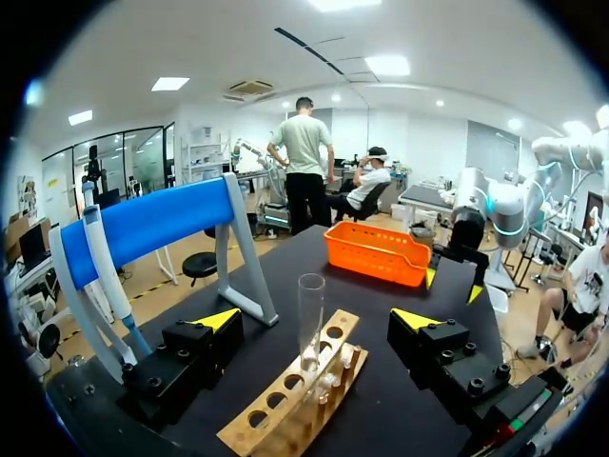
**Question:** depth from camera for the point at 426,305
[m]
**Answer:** 0.40 metres.

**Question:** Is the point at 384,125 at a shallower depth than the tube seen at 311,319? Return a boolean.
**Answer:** False

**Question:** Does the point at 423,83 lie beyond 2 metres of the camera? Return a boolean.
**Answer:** True

